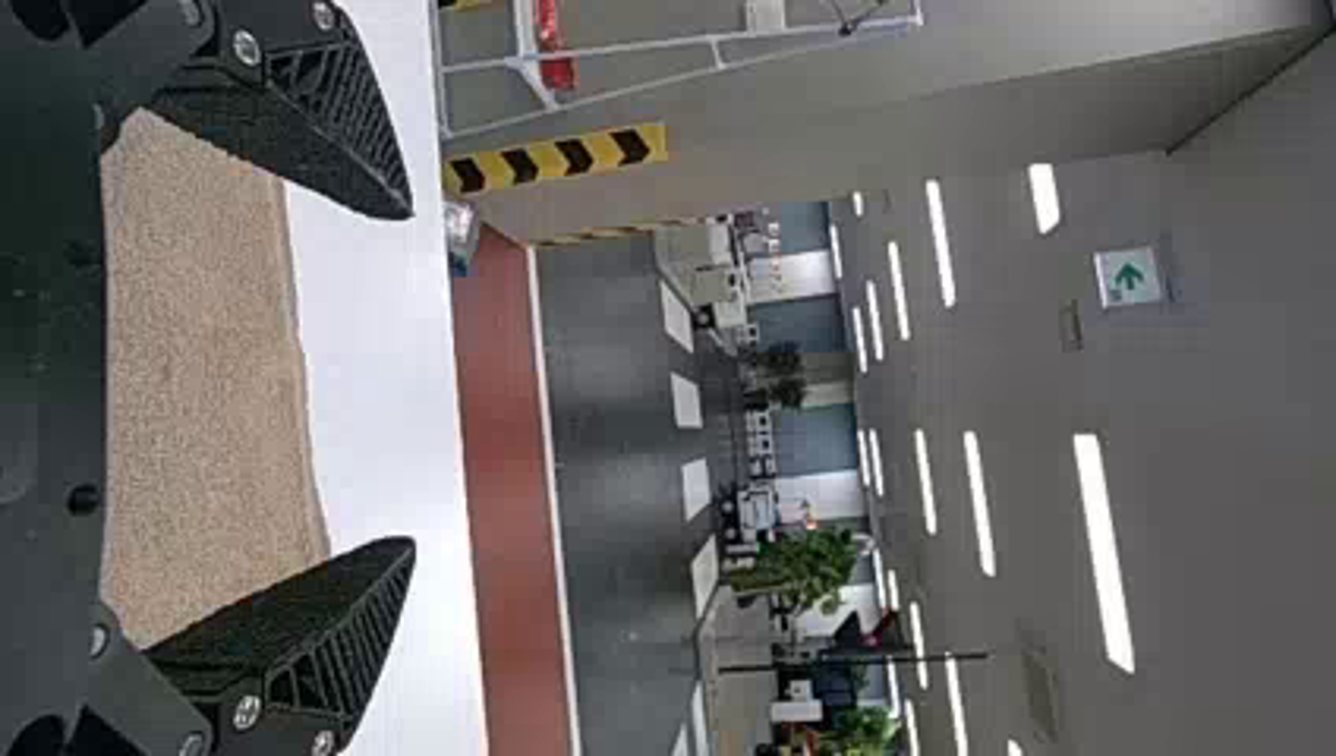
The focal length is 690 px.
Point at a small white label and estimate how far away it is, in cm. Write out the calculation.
Position in the image: (1126, 269)
Opposite edges: (1126, 250), (1133, 303)
Span in pixels = √((1133 − 1126)² + (303 − 250)²) = 53 px
True span ≈ 22.2 cm
Depth = focal length × true span ÷ span in pixels = 690 × 22.2 ÷ 53 = 289.0 cm
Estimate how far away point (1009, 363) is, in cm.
497.2
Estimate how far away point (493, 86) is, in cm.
225.8
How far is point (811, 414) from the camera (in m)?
10.719
